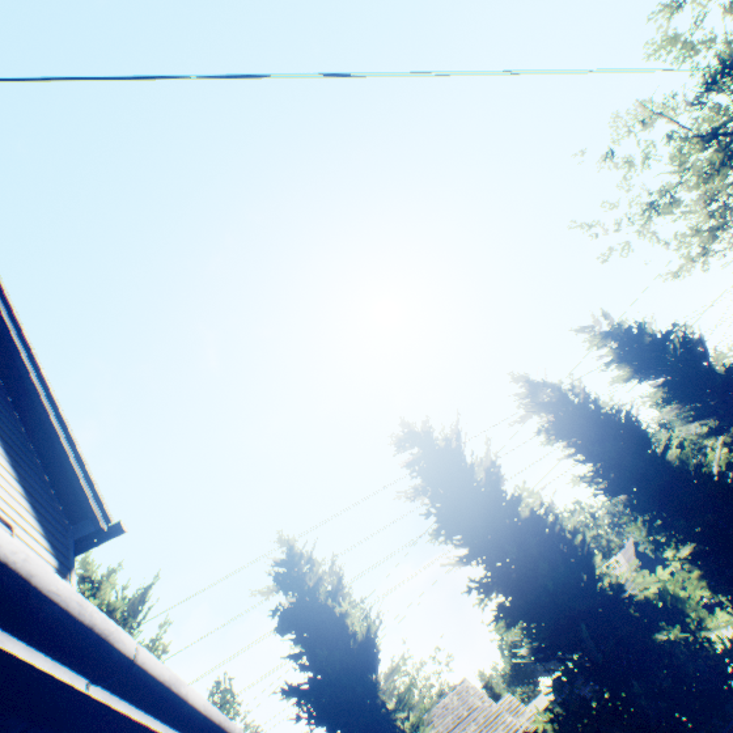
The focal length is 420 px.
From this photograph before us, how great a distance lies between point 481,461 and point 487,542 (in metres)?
2.28

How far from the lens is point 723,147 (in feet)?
90.0

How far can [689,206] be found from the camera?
106ft

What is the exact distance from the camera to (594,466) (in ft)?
48.6

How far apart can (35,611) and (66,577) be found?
463 cm

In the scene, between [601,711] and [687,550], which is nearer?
[601,711]

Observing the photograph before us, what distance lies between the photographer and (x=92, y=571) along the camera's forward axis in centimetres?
1172

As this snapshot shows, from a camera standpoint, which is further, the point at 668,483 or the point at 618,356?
the point at 618,356

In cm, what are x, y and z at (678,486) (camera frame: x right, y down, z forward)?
(982, 378, 1329)

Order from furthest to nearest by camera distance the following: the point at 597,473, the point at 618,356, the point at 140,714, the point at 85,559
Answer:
the point at 618,356 > the point at 597,473 > the point at 85,559 > the point at 140,714

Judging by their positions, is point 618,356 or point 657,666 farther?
point 618,356

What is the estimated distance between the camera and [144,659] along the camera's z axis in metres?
2.53

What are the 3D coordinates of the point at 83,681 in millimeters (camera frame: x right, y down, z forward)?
(-1588, 1766, 2321)

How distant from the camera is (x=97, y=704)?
7.97 ft

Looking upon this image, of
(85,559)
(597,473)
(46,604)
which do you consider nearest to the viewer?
(46,604)

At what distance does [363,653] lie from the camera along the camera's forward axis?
31.7ft

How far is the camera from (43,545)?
515cm

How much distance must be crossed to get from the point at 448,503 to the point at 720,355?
13.6 m

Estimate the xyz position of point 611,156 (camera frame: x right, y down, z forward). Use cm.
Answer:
(1527, -1305, 2631)

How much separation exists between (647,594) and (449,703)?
26.3m

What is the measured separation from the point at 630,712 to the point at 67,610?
12274 millimetres

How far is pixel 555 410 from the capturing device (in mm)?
15919

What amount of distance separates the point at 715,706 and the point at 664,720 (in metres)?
0.97
